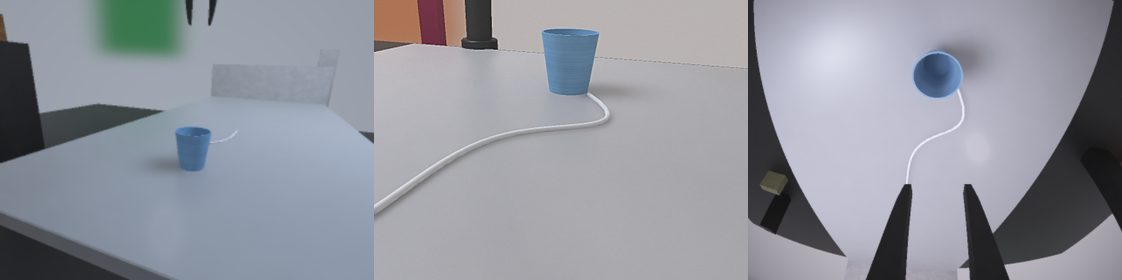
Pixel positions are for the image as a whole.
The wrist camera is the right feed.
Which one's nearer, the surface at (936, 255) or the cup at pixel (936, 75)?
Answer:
The cup at pixel (936, 75) sits closer.
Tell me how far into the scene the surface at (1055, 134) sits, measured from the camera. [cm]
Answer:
Close to 49.2 cm.
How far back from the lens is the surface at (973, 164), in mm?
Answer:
I'd say 557 mm.
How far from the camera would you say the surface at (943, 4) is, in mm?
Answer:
The depth is 301 mm.
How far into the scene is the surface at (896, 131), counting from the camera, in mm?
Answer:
Maybe 483 mm.
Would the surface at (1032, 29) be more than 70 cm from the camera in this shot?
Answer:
no
